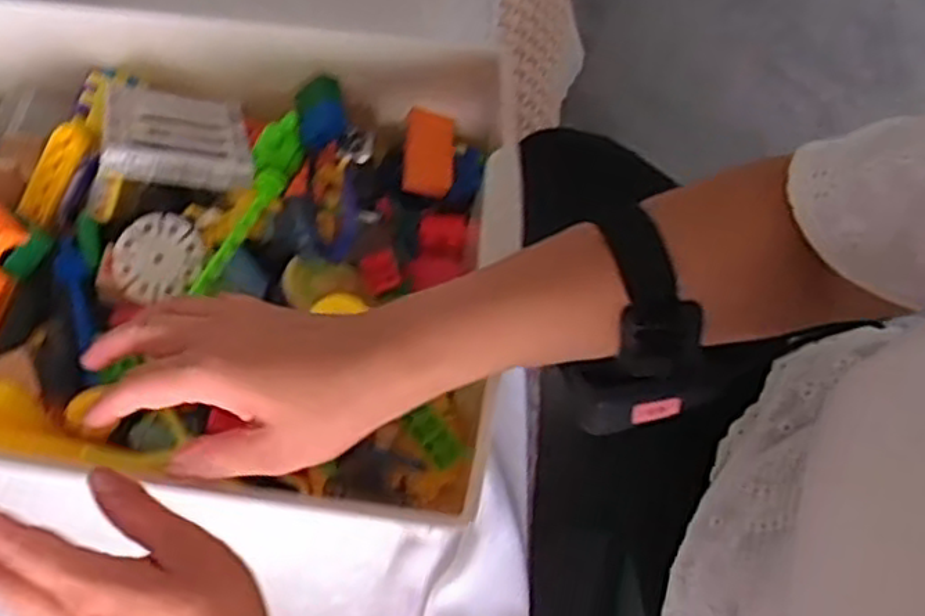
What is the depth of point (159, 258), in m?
0.517
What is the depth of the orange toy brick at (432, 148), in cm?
58.9
